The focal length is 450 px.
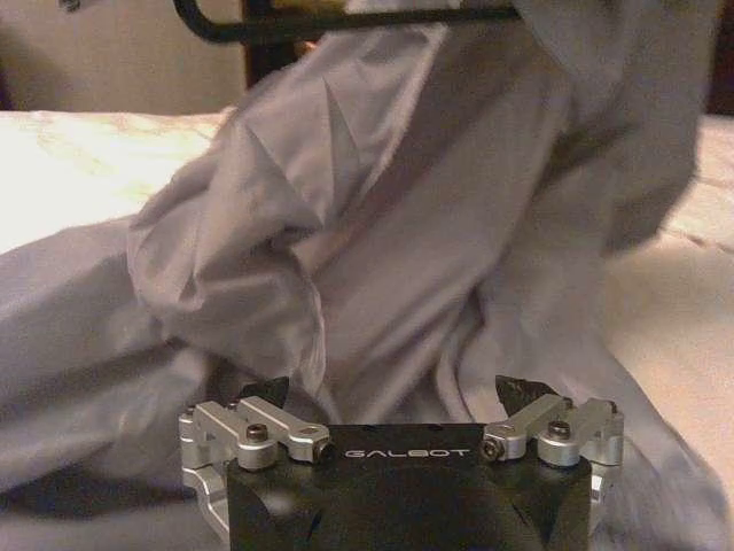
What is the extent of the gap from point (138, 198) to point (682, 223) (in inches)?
28.54

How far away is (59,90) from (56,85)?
0.090ft

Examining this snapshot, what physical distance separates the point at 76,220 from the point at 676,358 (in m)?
0.600

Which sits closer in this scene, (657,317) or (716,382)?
(716,382)

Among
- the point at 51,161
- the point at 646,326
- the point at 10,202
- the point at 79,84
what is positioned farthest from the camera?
the point at 79,84

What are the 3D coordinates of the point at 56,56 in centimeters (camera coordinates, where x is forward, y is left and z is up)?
(280.3, 195.7, 140.7)

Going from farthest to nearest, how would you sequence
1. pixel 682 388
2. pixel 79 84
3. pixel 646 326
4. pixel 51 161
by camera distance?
pixel 79 84 → pixel 51 161 → pixel 646 326 → pixel 682 388

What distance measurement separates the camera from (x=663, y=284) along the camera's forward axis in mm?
470

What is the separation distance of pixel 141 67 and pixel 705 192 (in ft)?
11.482

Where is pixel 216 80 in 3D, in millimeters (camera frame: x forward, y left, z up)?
(3494, 1191, 1561)

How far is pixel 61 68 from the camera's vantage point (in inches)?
111.61

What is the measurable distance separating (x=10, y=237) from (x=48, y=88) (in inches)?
123.09

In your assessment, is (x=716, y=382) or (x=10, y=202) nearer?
(x=716, y=382)

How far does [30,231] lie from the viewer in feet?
1.549

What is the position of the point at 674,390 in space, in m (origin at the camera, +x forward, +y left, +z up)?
(0.319, -0.218, -0.078)

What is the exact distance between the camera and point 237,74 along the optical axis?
3590mm

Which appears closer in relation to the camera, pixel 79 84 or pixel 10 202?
pixel 10 202

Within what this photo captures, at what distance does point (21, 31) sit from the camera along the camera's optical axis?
2.658 meters

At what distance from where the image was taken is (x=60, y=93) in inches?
113.22

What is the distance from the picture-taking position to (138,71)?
3125 mm

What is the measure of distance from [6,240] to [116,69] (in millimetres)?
3225

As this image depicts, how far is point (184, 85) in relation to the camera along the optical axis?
11.013ft

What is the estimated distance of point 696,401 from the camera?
309 mm
